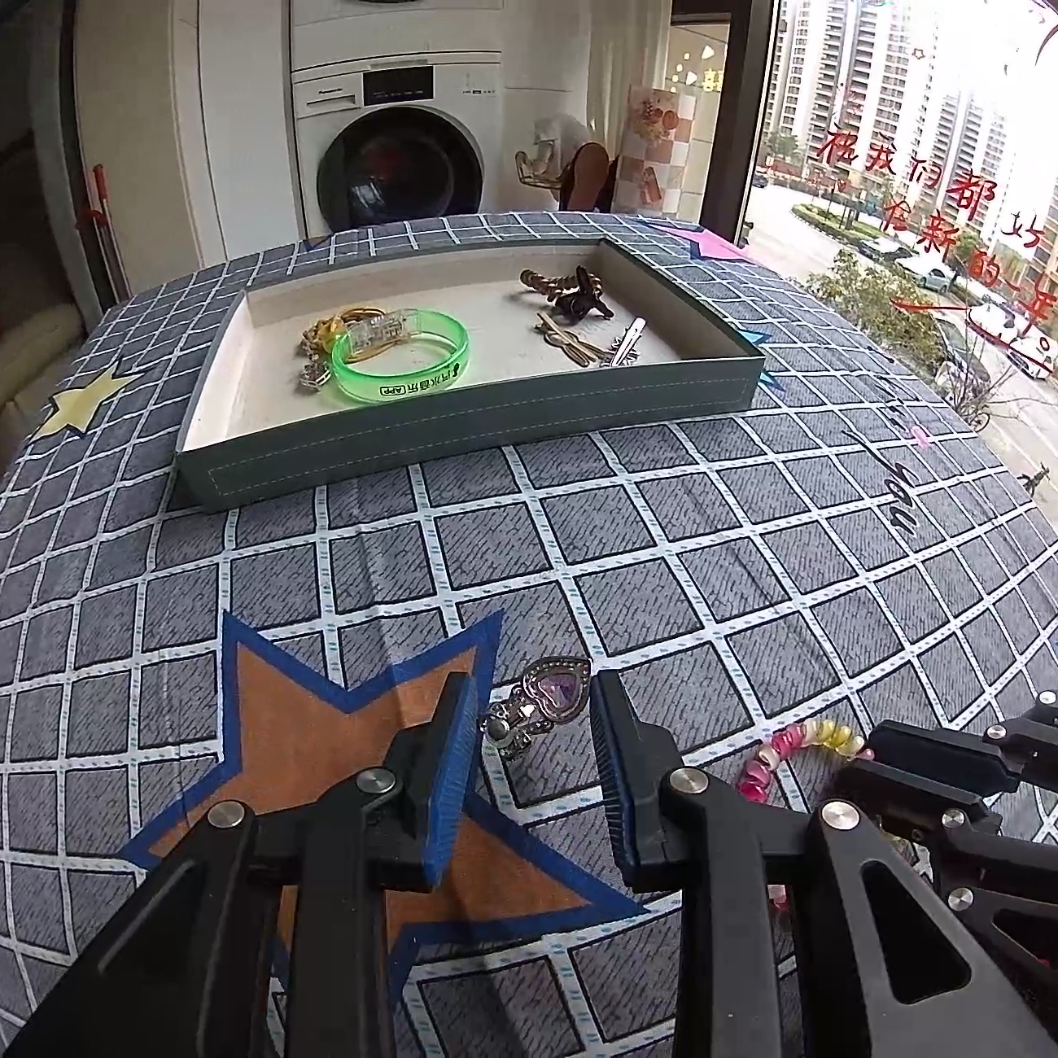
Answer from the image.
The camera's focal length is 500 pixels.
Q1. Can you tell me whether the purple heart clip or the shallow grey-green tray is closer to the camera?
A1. The closer one is the purple heart clip.

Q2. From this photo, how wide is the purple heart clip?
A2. Maybe 1.7 cm.

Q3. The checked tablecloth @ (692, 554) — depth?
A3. 19.2 cm from the camera.

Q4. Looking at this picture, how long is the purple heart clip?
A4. I'd guess 3.3 cm.

